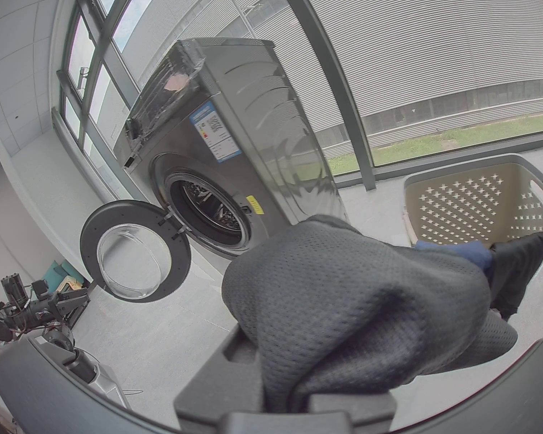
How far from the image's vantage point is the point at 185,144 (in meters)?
0.37

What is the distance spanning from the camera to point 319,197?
56.7 centimetres

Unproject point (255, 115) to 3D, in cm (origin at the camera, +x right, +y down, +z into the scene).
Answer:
(-3.5, -21.2, 35.8)

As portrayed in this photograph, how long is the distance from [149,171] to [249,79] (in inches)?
16.74

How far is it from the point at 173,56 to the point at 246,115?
0.18m

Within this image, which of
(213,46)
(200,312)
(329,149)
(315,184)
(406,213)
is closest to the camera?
(213,46)

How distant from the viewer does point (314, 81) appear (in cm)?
77.6

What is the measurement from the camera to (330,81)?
2.153ft

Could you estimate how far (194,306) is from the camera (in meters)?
0.97

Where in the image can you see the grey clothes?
[352,305]

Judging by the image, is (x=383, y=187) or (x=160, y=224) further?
(x=383, y=187)

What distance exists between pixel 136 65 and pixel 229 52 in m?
1.54

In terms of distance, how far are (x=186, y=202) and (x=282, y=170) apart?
44.1 centimetres

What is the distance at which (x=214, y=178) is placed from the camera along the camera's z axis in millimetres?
426

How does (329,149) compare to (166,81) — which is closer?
(166,81)

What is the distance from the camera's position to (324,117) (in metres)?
0.90

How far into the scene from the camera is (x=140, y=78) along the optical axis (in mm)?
1116

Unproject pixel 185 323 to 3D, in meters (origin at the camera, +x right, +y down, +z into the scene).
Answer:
(-0.459, 0.581, 0.898)
